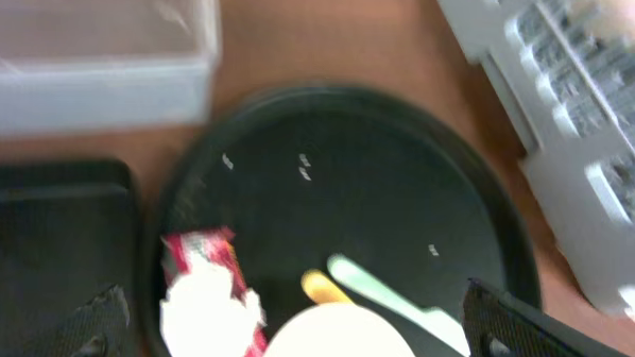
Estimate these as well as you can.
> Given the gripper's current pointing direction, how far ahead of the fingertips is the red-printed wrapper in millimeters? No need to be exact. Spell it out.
One hundred fifty-eight millimetres
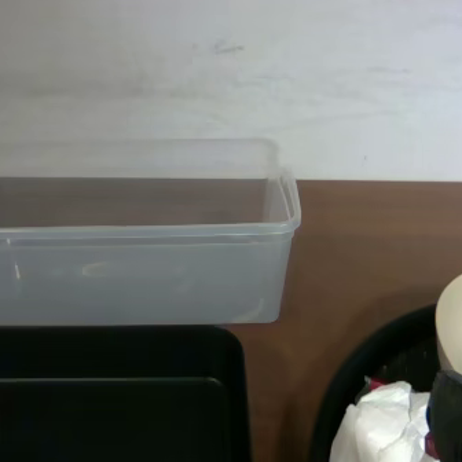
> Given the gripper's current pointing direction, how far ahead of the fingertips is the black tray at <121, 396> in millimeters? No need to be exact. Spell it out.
One hundred fifty millimetres
